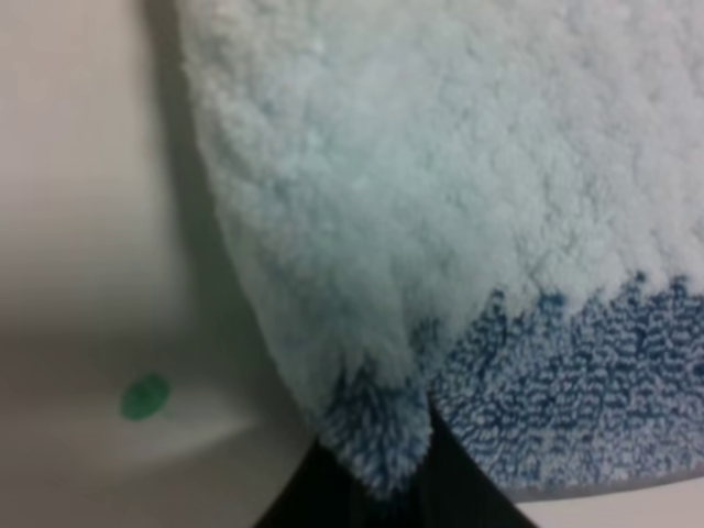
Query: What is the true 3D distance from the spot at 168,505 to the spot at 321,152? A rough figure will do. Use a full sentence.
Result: The spot at 168,505 and the spot at 321,152 sit about 71 mm from each other.
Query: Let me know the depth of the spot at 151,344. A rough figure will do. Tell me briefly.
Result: The spot at 151,344 is at a depth of 111 mm.
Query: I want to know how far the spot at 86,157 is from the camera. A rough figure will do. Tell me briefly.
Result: The spot at 86,157 is at a depth of 96 mm.
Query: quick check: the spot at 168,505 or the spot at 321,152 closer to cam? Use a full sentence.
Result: In this photo, of the spot at 168,505 and the spot at 321,152, the one closer to the camera is the spot at 321,152.
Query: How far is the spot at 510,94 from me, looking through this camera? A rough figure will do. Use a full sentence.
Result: The camera sees the spot at 510,94 at a depth of 106 mm.
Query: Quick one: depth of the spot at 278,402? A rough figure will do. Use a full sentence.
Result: The image puts the spot at 278,402 at a depth of 123 mm.
